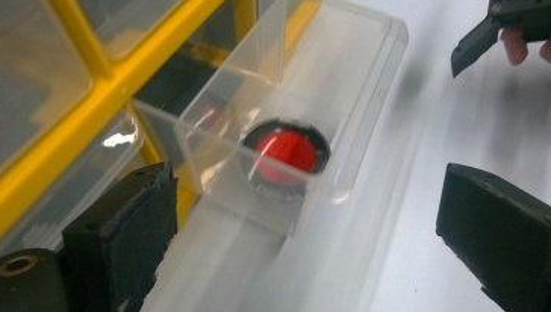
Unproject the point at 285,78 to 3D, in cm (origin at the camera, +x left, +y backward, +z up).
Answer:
(-0.9, -29.2, 6.9)

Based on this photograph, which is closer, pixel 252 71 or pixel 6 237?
pixel 6 237

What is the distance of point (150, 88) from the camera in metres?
0.176

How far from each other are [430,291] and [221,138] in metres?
0.165

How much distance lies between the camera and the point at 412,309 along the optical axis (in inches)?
7.77

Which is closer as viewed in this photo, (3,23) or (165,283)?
(3,23)

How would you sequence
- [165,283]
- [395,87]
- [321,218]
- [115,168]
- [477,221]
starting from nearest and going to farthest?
1. [477,221]
2. [115,168]
3. [165,283]
4. [321,218]
5. [395,87]

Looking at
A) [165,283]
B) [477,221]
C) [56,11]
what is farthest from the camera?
[165,283]

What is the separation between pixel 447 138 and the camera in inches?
10.57

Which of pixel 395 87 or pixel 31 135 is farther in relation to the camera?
pixel 395 87

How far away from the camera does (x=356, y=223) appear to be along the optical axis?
0.228 meters

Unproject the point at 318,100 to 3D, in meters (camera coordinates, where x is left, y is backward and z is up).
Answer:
(-0.038, -0.292, 0.049)

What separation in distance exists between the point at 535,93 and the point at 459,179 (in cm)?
28.8

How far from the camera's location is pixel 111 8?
0.121m

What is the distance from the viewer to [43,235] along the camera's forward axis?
118mm

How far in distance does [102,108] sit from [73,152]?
0.065ft

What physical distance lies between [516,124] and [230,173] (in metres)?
0.257

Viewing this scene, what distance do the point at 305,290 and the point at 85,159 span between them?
145mm

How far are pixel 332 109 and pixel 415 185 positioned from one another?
0.093 metres

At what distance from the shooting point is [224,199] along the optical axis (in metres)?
0.193

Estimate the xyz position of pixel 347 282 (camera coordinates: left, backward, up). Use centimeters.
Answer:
(-4.6, -20.6, -8.0)

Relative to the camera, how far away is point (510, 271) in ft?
0.225

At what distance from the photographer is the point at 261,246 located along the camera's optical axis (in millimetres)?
219
